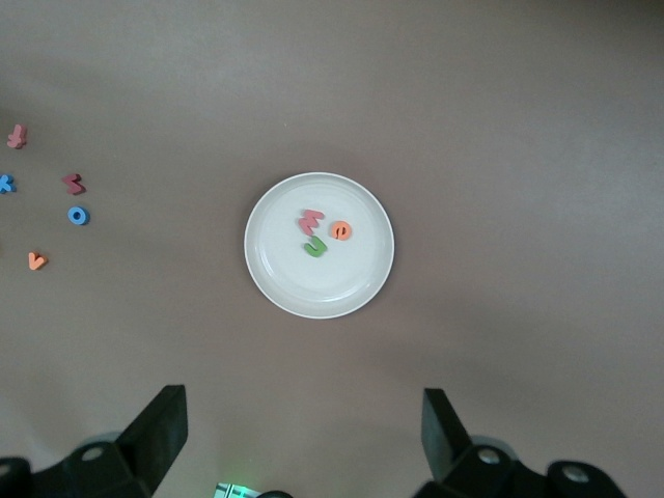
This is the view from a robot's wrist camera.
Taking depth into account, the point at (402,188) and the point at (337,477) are 0.464 m apart.
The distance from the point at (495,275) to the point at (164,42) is 0.538 m.
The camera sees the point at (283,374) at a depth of 0.603 m.
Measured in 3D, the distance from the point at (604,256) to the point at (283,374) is 0.482 m.
